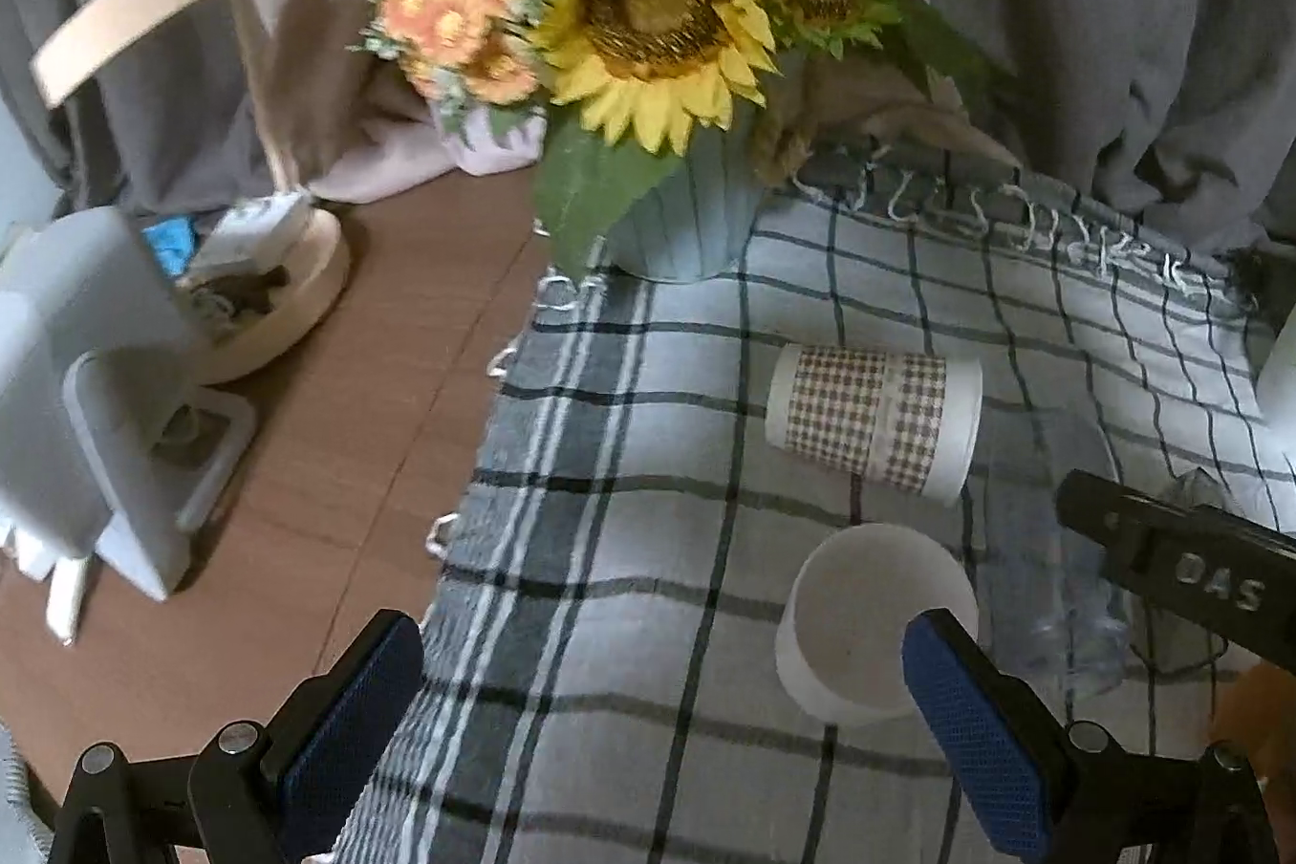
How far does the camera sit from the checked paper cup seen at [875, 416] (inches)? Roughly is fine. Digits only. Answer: 9
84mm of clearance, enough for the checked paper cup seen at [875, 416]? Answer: Yes.
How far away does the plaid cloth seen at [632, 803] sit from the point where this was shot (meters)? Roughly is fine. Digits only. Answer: 0.20
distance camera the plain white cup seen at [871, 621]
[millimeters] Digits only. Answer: 182
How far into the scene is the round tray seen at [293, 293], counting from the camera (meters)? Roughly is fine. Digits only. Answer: 0.34
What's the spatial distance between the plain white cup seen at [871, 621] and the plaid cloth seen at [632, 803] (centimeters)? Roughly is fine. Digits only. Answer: 12
